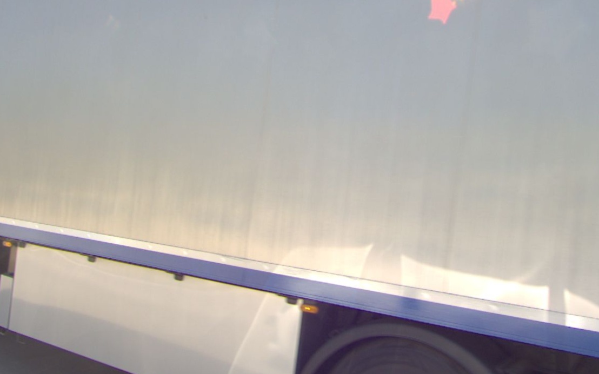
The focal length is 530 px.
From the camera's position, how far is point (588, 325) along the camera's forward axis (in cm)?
205

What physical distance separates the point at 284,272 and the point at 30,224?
2481mm

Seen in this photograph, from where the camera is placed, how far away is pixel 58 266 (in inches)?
215

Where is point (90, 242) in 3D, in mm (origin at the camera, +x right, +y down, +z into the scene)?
(-1476, 388, 3825)

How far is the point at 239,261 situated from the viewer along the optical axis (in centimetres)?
315

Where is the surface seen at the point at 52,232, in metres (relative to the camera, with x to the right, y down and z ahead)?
(-1.87, 0.34, 4.11)

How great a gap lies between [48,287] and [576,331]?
4646 mm

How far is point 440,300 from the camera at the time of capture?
238 cm

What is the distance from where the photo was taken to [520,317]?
2.16m

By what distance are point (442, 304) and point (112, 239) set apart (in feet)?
7.84

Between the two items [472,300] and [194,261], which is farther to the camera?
[194,261]

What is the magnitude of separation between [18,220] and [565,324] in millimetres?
4112

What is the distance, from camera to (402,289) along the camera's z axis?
2.52m

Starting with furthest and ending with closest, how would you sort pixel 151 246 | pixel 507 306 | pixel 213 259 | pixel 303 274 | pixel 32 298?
1. pixel 32 298
2. pixel 151 246
3. pixel 213 259
4. pixel 303 274
5. pixel 507 306

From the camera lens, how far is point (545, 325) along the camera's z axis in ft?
7.09

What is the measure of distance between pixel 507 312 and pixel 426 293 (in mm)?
381

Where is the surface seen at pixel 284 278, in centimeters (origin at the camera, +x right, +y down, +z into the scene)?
(-8, 49, 293)

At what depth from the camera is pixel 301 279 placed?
113 inches

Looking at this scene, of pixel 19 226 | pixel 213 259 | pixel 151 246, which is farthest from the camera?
pixel 19 226

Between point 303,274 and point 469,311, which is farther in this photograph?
point 303,274

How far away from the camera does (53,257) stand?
5.50 m

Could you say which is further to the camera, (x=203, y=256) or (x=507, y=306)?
(x=203, y=256)

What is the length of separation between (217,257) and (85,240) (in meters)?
1.22
